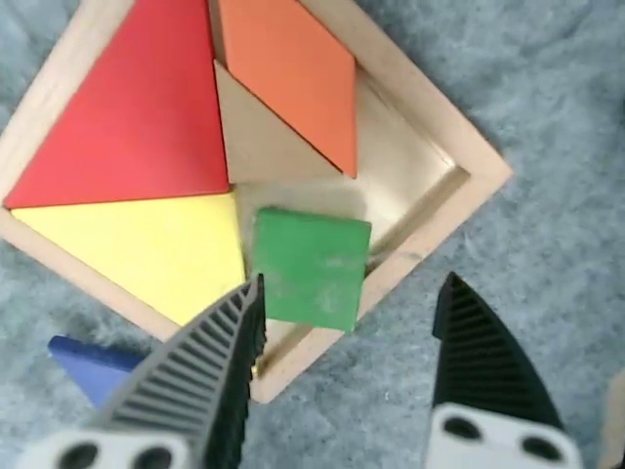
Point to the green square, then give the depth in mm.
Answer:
(312,265), 138 mm

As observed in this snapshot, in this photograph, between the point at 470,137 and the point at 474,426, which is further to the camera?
the point at 470,137

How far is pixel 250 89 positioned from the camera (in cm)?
11.5

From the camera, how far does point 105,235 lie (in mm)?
133

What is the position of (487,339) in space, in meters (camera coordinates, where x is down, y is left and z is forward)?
(0.023, -0.039, 0.094)

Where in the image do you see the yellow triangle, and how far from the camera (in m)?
(147,254), 0.136 m

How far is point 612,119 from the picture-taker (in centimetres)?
12.0

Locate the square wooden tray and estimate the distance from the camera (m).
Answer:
(471, 164), 0.123 m

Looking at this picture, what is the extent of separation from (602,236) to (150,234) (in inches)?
5.41

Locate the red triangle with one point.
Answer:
(138,108)

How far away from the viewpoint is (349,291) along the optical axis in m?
0.141

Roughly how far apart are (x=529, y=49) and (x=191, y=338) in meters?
0.108

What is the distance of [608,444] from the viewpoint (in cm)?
19.3

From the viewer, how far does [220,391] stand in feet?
0.281

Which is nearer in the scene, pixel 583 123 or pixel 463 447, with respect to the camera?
pixel 463 447

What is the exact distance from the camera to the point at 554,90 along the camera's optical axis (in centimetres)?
11.6

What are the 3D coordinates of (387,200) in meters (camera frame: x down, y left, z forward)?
(-0.009, -0.026, 0.135)

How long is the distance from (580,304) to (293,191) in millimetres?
106

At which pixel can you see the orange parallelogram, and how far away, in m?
(288, 73), 0.113 m

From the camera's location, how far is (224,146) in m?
0.122

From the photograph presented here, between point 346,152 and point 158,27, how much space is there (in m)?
0.056
